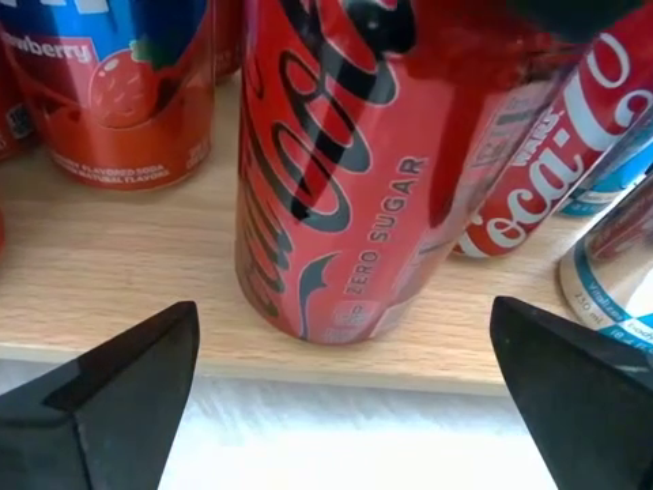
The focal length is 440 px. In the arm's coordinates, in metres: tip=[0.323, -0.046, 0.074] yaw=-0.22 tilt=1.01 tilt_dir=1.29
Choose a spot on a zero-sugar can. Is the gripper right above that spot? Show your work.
Zero-sugar can: at (331, 191)
Spot straight below the gripper: (309, 422)
Error right in the image ≈ -0.008 m (measured in the arm's xy plane; from this camera angle, the point appears right of the landing spot)
Error up in the image ≈ 0.014 m
Image right, in the arm's axes = (cos(yaw), sin(yaw)) = (cos(-0.22), sin(-0.22)) = (0.976, -0.218)
Image up, in the arm's axes = (-sin(yaw), cos(yaw)) = (0.218, 0.976)
Move = error right × image right + error up × image up = -0.008 × (0.976, -0.218) + 0.014 × (0.218, 0.976) = (-0.005, 0.015) m
New position = tip + move = (0.323, -0.046) + (-0.005, 0.015) = (0.318, -0.031) m
Distance to move = √((-0.005)² + 0.015²) = 0.016 m
Lined up (within 0.02 m)? 0.016 < 0.02, so yes
